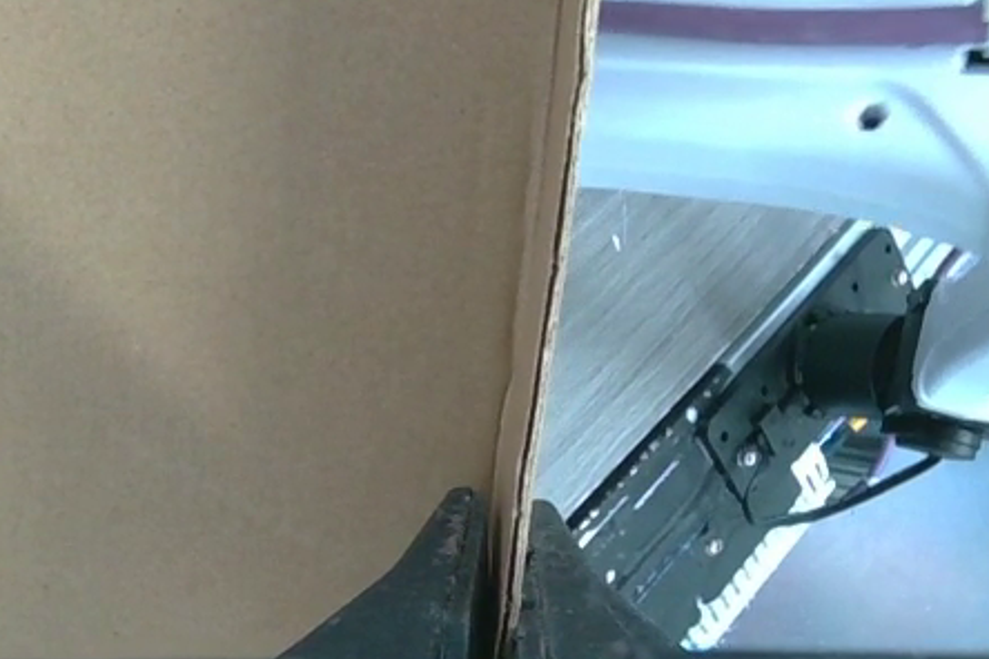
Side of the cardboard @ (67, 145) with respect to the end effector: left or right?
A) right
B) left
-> B
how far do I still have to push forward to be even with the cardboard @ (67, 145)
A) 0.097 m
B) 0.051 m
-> B
